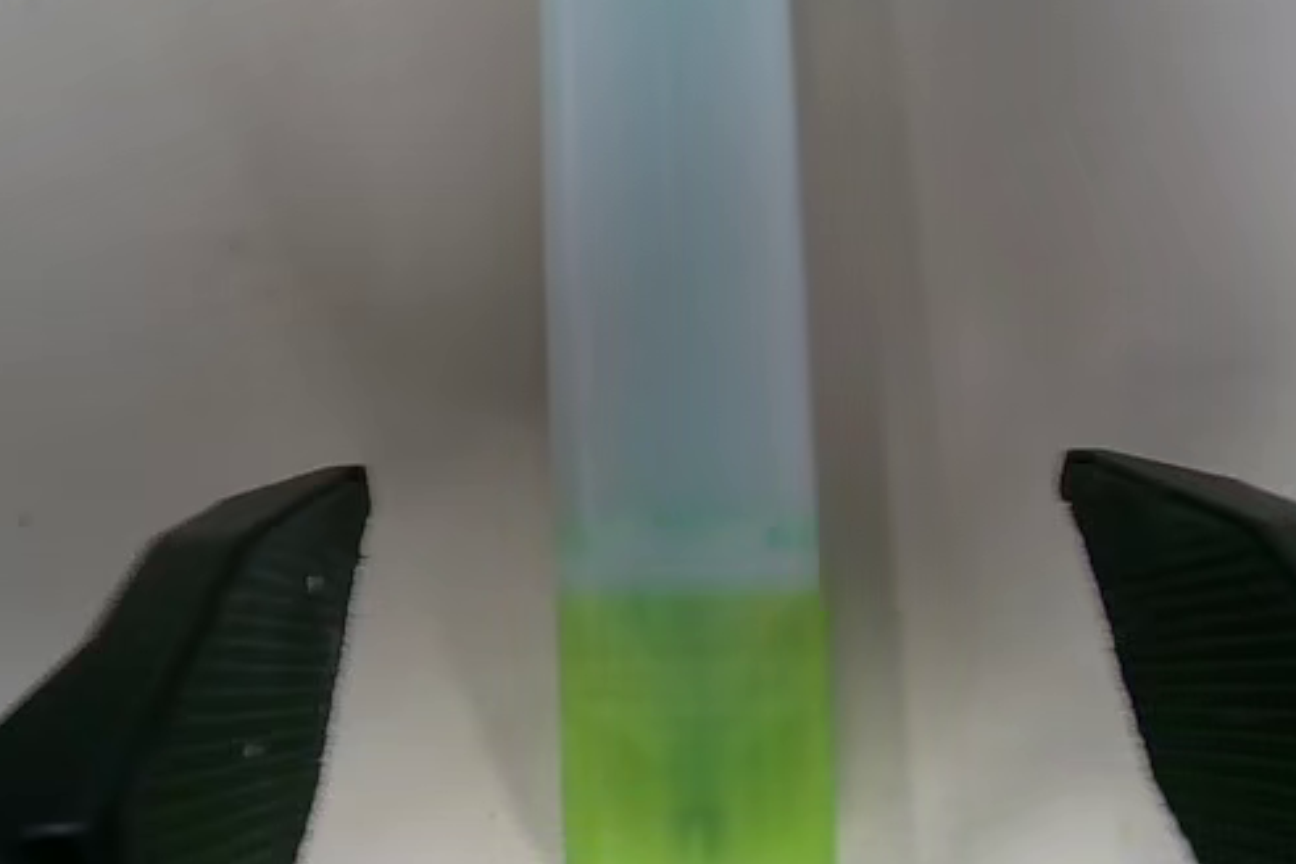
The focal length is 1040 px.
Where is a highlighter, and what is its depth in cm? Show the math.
Location: (683, 404)
Edges: (548, 391), (806, 382)
Apparent span = √((806 - 548)² + (391 - 382)²) = 258 px
Actual span ≈ 2.3 cm
Depth = focal length · actual span / apparent span = 1040 · 2.3 / 258 = 9.3 cm
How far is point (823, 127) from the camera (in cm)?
10.6
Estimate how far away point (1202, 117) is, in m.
0.11
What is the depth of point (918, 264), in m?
0.10
